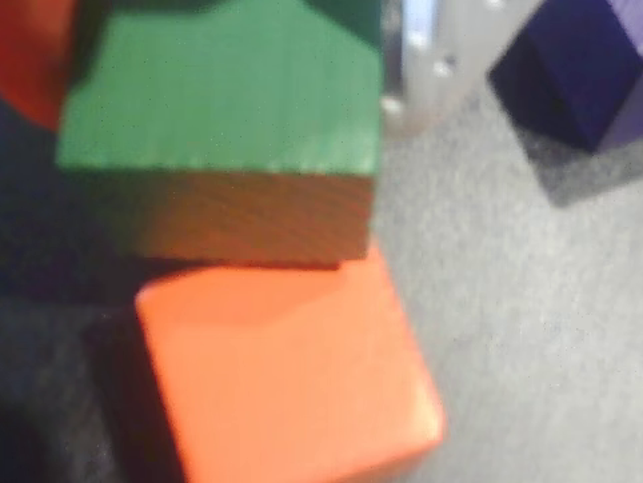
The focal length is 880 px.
[request] Could you work out the distance between the surface at (291, 282) and the surface at (631, 36)? I need it in cm.
[reply] 4.2
[request] The bright orange cube @ (284, 395) — depth? I need it in cm.
[reply] 6.9
[request] how far between the surface at (586, 323) and the surface at (439, 155)
I need it in cm.
[reply] 2.6
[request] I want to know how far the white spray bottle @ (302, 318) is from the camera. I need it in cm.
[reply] no white spray bottle in view
